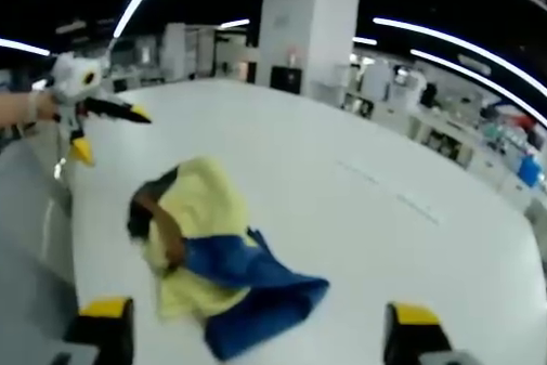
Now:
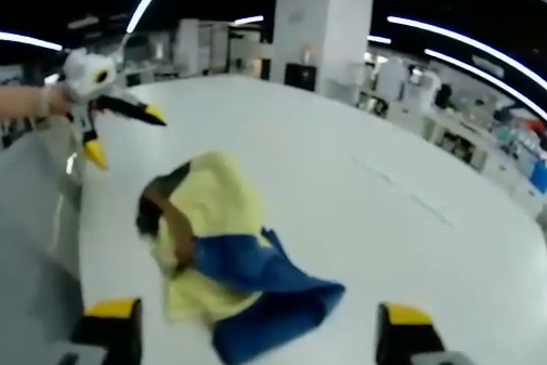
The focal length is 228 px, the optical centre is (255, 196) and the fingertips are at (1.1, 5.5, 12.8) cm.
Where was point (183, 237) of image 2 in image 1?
[173, 239]
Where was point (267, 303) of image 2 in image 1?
[254, 299]
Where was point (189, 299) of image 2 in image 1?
[180, 297]
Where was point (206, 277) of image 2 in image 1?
[196, 276]
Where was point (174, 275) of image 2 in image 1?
[166, 275]
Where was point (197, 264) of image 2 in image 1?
[188, 264]
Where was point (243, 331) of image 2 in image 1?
[233, 326]
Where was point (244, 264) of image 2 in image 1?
[230, 263]
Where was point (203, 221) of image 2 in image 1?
[191, 223]
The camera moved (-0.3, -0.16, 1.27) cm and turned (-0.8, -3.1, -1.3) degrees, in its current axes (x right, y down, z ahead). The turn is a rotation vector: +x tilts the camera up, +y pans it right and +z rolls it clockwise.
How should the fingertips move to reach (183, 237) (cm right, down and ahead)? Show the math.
Same point in image 1: (173, 239)
Lens distortion: small
With the camera's turn undone = (173, 239) rotated by (0.8, 3.1, 1.3) degrees = (186, 233)
Parallax in y = 233 − 237 = -4 px, too small to triangulate
Estimated depth ≈ 21.3 cm
Right of the camera ≈ -7.0 cm
Down from the camera ≈ 4.0 cm
Offset = (right, down, depth) − fingertips = (-7.0, 4.0, 21.3) − (1.1, 5.5, 12.8) = (-8.1, -1.5, 8.5) cm
Between the fingers? no
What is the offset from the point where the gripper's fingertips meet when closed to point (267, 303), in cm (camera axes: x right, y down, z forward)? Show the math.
Same point in image 1: (254, 299)
Lens distortion: small
With the camera's turn undone = (254, 299) rotated by (0.8, 3.1, 1.3) degrees = (264, 295)
Parallax in y = 295 − 303 = -8 px, too small to triangulate
Estimated depth ≈ 20.3 cm
Right of the camera ≈ 1.1 cm
Down from the camera ≈ 10.4 cm
Offset = (right, down, depth) − fingertips = (1.1, 10.4, 20.3) − (1.1, 5.5, 12.8) = (0.0, 4.9, 7.5) cm
Between the fingers? no
